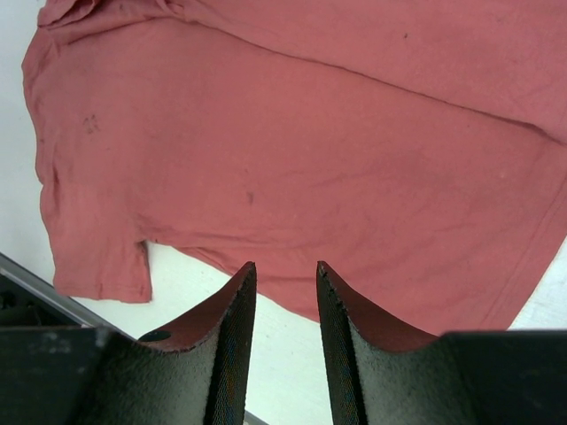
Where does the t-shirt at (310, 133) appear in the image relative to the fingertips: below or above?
above
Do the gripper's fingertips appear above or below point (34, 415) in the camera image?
above
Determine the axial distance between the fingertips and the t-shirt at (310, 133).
198 mm
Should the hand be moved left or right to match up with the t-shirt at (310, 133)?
right
